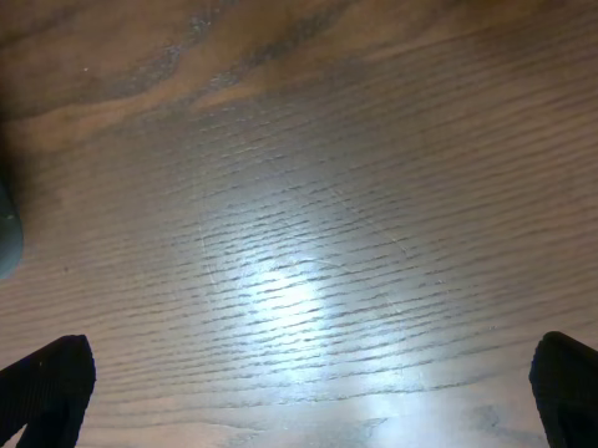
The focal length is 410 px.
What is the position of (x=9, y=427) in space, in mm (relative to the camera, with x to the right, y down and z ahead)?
(-48, 34, 69)

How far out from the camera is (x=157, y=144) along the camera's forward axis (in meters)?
0.185

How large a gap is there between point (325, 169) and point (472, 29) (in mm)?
79

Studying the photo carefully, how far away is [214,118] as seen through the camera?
0.580 feet

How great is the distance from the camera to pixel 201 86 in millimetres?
173

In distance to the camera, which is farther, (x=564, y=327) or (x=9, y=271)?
(x=9, y=271)

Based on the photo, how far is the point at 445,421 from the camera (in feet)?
0.704

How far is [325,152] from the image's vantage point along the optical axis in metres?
0.175

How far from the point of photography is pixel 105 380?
24.0cm

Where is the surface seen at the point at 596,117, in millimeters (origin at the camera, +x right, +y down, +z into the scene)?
(117, -42, 153)

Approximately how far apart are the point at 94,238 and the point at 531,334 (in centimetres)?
22.1

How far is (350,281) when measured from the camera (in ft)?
0.638

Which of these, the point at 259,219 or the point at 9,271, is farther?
the point at 9,271

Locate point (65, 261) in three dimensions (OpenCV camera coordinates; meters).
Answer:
(-0.122, 0.020, 0.215)

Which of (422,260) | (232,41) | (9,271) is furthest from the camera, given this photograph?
(9,271)

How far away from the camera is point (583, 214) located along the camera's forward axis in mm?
166

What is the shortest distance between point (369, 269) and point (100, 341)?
15.7 cm

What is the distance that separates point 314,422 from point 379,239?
0.117 metres

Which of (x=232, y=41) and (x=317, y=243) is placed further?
(x=317, y=243)

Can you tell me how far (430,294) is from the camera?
0.624ft

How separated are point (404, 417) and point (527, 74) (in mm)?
179

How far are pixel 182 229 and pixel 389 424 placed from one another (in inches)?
6.05

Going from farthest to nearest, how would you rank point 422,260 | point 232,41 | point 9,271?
point 9,271 → point 422,260 → point 232,41
